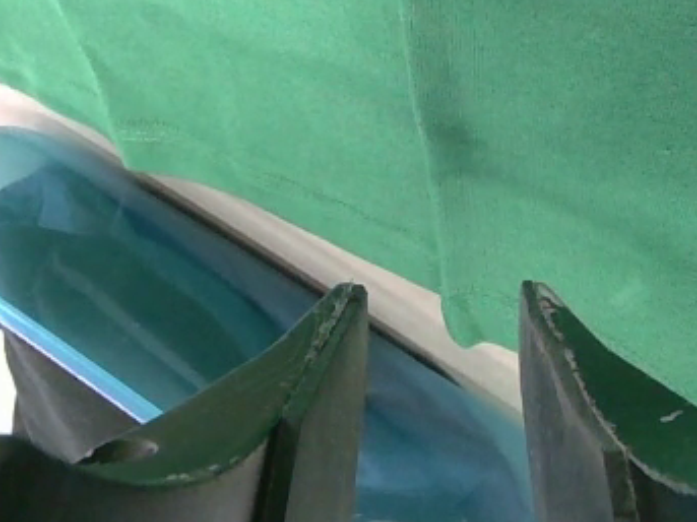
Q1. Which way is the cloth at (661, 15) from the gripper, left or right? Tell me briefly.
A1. Right, that's it.

